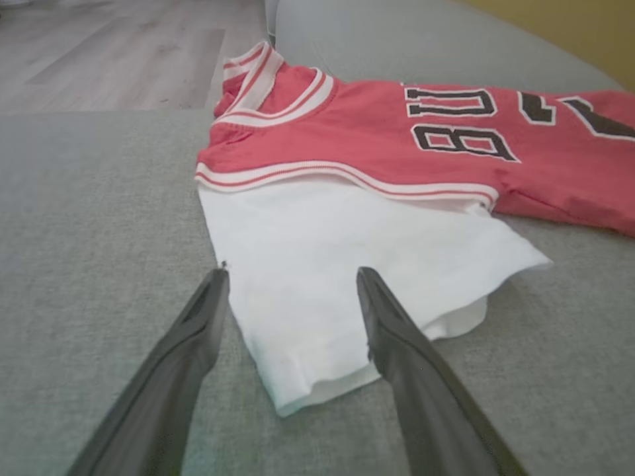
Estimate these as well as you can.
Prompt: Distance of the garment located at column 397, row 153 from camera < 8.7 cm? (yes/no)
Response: no

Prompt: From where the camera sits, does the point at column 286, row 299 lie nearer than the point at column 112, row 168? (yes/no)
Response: yes

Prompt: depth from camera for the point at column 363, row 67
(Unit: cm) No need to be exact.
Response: approx. 49 cm

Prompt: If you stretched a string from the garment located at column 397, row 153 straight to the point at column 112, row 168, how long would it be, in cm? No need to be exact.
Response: approx. 17 cm

